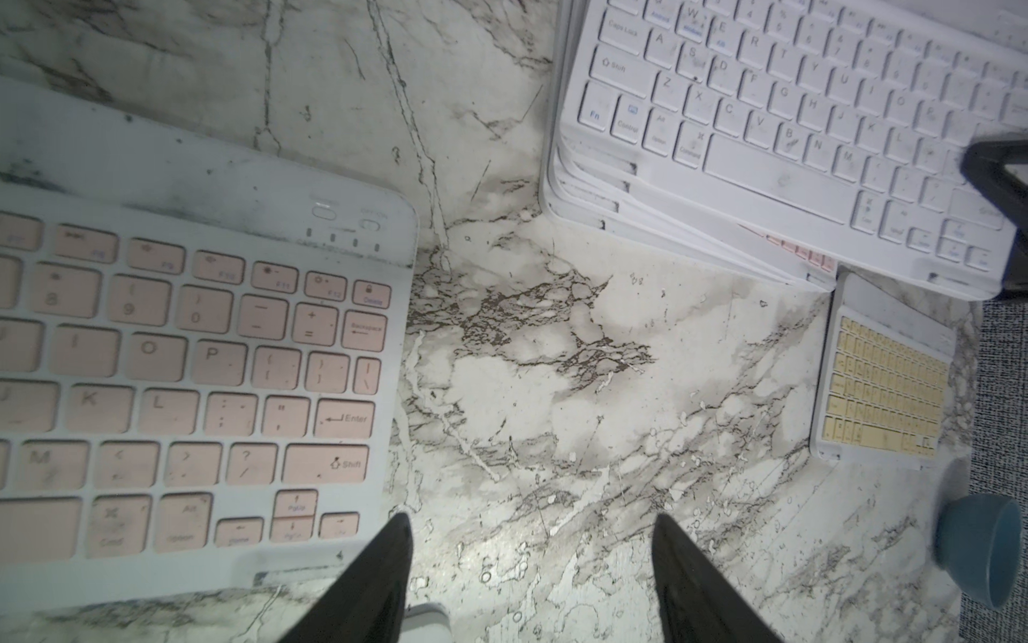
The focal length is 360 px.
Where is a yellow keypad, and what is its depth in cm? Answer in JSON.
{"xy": [886, 384], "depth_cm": 34.8}
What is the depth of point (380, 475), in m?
0.152
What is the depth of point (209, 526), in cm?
12.6
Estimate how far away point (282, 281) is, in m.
0.133
